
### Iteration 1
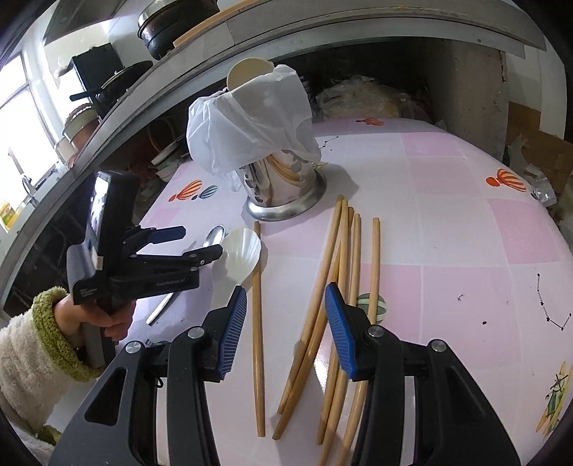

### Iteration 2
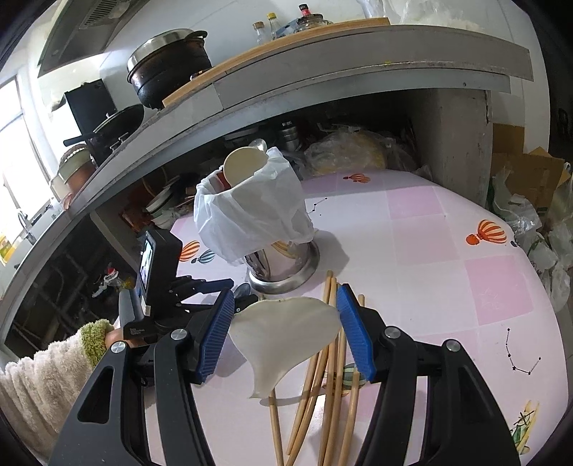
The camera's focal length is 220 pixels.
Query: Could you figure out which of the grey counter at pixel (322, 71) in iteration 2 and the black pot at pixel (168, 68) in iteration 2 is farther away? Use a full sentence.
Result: Seen from the camera, of the grey counter at pixel (322, 71) in iteration 2 and the black pot at pixel (168, 68) in iteration 2 the further one is the black pot.
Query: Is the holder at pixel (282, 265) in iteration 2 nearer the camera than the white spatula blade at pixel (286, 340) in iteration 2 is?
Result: No
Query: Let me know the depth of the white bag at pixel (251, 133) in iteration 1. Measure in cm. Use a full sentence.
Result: Judging by eye, the white bag at pixel (251, 133) in iteration 1 is 19.1 cm from the camera.
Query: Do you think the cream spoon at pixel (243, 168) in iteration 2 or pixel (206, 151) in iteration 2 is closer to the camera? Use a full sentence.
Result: Checking the cream spoon at pixel (243, 168) in iteration 2 against pixel (206, 151) in iteration 2, the one with less depth is the cream spoon at pixel (243, 168) in iteration 2.
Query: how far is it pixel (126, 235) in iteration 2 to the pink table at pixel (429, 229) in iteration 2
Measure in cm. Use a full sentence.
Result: The direct distance between pixel (126, 235) in iteration 2 and the pink table at pixel (429, 229) in iteration 2 works out to 124.3 cm.
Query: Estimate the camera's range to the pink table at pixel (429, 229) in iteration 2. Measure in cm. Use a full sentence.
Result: The depth of the pink table at pixel (429, 229) in iteration 2 is 28.1 cm.
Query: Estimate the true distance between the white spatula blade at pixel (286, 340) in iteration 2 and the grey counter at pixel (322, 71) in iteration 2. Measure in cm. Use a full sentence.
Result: As the crow flies, the white spatula blade at pixel (286, 340) in iteration 2 to the grey counter at pixel (322, 71) in iteration 2 is 33.7 cm.
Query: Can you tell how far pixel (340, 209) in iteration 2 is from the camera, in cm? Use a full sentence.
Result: Measured from the camera, pixel (340, 209) in iteration 2 is 39.4 cm away.
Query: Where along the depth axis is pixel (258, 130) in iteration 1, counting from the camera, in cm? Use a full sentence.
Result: Pixel (258, 130) in iteration 1 appears at a camera distance of 19.1 cm.
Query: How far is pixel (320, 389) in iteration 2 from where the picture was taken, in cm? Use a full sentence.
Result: The estimated depth of pixel (320, 389) in iteration 2 from the camera is 18.5 cm.
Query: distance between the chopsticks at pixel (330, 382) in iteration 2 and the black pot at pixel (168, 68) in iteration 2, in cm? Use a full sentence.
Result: A straight line from the chopsticks at pixel (330, 382) in iteration 2 to the black pot at pixel (168, 68) in iteration 2 would be 77.8 cm long.
